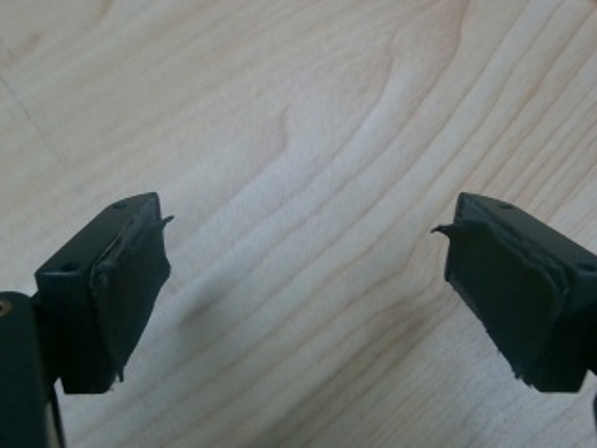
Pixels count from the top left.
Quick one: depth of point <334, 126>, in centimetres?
13.9 centimetres

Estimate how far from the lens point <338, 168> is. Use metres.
0.132 metres

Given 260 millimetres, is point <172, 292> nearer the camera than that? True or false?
true

